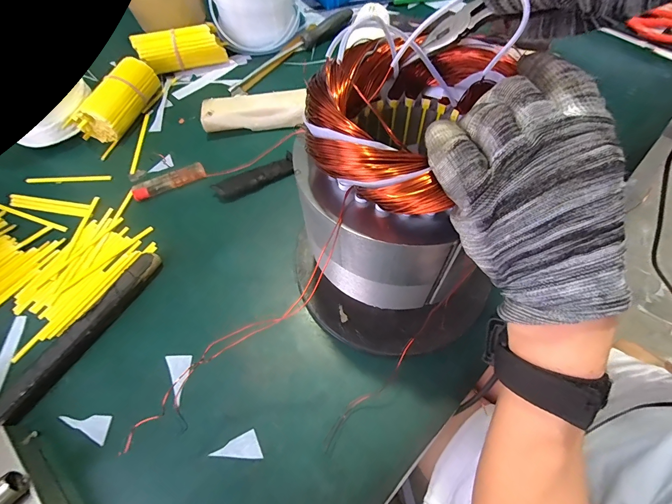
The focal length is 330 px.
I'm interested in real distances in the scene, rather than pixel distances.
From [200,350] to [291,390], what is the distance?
0.321 feet

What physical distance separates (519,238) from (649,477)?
0.26m

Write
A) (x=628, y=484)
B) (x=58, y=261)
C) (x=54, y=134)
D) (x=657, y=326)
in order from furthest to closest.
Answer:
(x=657, y=326), (x=54, y=134), (x=58, y=261), (x=628, y=484)

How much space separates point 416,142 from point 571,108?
0.13 m

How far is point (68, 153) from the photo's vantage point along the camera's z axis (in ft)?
1.43

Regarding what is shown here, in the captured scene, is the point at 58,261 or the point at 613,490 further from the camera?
the point at 58,261

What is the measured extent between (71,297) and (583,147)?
1.458 feet

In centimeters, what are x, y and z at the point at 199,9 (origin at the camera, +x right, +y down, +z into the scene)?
(-20.4, -36.2, 49.0)

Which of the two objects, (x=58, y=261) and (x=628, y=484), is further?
(x=58, y=261)

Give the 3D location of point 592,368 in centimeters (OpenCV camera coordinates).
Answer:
(13.7, 6.2, 17.5)

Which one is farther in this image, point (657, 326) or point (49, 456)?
point (657, 326)

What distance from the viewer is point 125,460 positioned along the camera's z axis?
272 millimetres

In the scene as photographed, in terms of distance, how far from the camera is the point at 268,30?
53.2 cm

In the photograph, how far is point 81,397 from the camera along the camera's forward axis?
0.30 metres

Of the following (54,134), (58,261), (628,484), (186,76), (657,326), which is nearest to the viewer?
(628,484)

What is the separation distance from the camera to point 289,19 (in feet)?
1.73

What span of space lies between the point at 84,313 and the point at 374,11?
541mm

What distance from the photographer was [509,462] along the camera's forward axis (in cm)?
20.8

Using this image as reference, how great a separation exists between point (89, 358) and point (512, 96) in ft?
1.29

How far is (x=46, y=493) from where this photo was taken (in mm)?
257

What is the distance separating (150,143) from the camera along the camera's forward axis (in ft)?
1.46

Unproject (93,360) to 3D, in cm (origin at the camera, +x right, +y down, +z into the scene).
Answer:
(-22.9, 10.3, 31.1)

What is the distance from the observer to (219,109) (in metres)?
0.42
